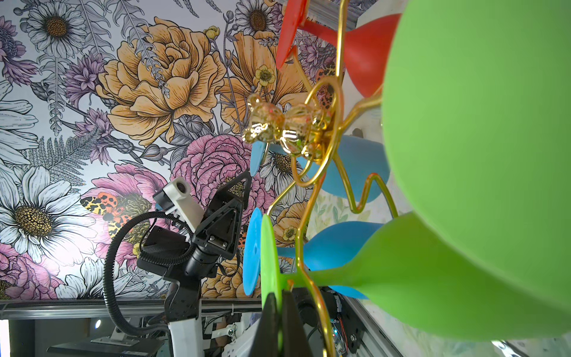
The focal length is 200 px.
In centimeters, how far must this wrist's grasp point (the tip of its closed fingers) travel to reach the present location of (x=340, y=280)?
4.8

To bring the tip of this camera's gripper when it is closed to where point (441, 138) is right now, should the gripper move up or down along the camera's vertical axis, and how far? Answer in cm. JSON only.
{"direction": "up", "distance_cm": 6.0}

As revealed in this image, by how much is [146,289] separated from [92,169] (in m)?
0.405

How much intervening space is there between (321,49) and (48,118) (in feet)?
2.688

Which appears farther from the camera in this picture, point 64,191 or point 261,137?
point 64,191

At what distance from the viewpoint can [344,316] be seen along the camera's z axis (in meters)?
0.480

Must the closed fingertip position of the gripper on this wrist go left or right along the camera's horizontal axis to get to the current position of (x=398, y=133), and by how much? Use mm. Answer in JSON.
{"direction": "right", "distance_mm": 30}

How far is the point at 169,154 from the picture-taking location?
627 mm

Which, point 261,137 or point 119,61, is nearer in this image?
point 261,137

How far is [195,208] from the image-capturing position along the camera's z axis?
340 millimetres

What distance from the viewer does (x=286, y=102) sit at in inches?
27.15

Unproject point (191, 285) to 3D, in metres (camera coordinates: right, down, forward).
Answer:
(-0.164, 0.167, 0.371)

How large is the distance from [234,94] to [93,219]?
562 mm

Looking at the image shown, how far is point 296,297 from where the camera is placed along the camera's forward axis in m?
0.465

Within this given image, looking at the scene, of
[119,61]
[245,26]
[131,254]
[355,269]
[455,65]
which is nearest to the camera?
[455,65]

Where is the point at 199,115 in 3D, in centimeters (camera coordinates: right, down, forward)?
(-25.3, -21.6, 62.5)

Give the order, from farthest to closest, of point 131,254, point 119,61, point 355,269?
1. point 131,254
2. point 119,61
3. point 355,269

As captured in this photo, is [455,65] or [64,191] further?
[64,191]

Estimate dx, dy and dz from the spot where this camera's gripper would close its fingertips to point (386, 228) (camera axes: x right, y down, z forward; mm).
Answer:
(69, -27, 33)

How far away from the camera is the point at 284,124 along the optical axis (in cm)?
12.4

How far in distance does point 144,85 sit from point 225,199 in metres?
0.454

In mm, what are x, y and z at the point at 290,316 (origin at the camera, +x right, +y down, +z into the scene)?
(4, 45, 76)

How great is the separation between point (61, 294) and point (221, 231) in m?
0.737

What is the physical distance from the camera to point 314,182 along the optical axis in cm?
12.0

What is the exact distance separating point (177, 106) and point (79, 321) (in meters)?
0.713

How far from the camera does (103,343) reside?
0.584 m

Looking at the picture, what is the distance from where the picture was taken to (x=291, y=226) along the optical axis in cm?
79.7
